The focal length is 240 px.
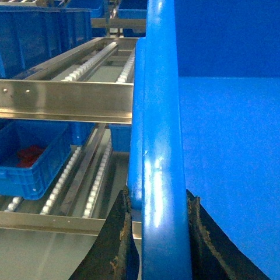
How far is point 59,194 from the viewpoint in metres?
1.07

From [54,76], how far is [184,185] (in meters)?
0.75

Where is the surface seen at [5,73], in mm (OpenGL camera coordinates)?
(-336, 168, -588)

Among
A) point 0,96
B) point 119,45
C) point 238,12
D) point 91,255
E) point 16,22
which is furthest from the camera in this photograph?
point 119,45

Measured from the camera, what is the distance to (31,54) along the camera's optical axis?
0.72m

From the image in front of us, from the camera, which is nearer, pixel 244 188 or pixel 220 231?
pixel 220 231

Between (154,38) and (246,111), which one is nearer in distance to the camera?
(154,38)

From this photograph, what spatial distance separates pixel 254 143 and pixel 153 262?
0.24 metres

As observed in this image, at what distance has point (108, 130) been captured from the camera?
4.731 feet

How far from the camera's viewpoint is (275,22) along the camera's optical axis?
22.5 centimetres

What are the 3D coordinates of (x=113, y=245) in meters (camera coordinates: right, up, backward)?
(-0.008, -0.031, -0.067)

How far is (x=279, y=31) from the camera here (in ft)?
0.77

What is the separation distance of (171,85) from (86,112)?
0.48 m

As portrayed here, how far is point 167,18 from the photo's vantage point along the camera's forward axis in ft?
0.41

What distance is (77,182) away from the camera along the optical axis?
3.435ft

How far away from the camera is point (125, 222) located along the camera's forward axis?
0.08m

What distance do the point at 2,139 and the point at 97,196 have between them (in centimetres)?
54.0

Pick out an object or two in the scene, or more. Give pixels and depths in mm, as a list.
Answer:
- small blue bin [16, 157]: 1190 mm
